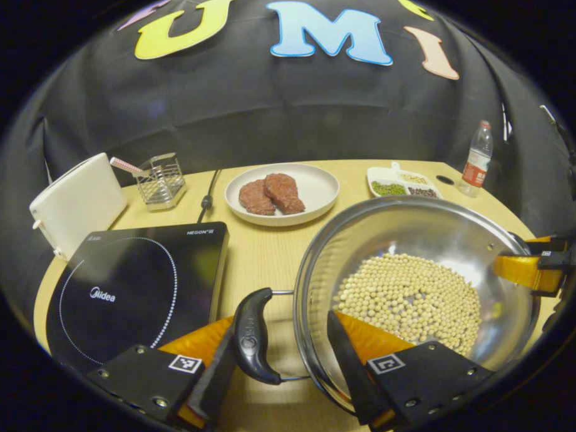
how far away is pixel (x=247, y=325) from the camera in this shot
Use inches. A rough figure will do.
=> 4 in
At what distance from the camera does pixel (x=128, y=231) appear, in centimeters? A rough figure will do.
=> 24 cm
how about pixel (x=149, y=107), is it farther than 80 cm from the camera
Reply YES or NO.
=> NO
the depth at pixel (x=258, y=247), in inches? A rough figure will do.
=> 11 in
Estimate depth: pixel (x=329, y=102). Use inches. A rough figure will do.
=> 19 in
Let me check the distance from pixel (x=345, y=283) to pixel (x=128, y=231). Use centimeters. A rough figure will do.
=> 32 cm
